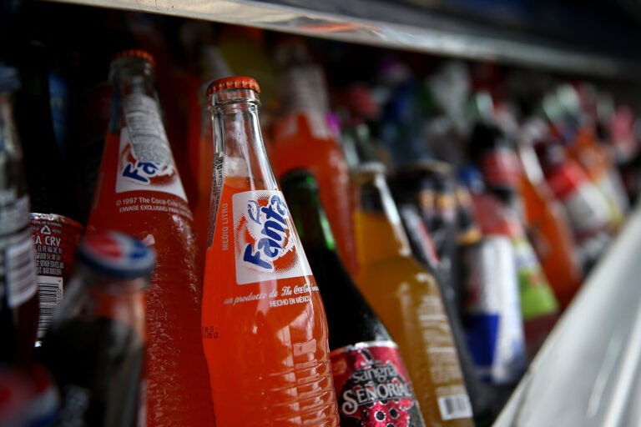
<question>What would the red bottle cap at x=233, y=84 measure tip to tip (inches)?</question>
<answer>1.1 inches.</answer>
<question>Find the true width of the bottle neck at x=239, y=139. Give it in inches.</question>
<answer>1.1 inches.</answer>
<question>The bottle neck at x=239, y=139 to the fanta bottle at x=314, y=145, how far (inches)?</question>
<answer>8.4 inches.</answer>
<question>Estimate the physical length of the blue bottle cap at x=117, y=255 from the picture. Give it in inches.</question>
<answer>1.3 inches.</answer>
